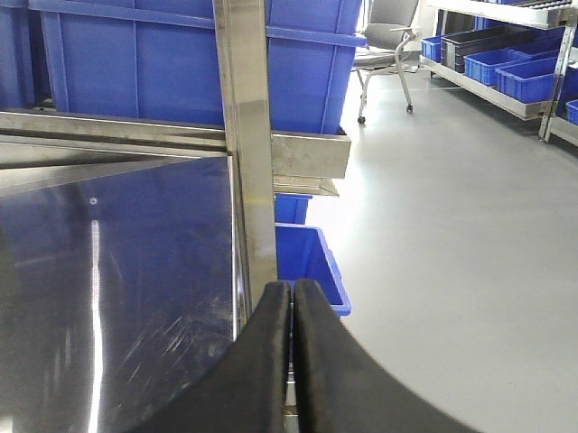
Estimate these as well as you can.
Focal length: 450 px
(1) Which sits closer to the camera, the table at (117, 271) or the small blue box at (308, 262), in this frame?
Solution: The table
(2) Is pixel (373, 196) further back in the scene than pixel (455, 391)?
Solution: Yes
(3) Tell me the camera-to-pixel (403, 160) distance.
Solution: Approx. 267 centimetres
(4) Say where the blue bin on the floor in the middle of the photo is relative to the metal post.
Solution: Next to it, on the right
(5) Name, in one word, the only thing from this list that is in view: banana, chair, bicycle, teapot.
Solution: Chair
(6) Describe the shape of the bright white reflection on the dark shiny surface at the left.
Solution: A thin, straight line
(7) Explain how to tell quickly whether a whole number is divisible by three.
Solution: Add up its digits and check whether the sum is divisible by three.
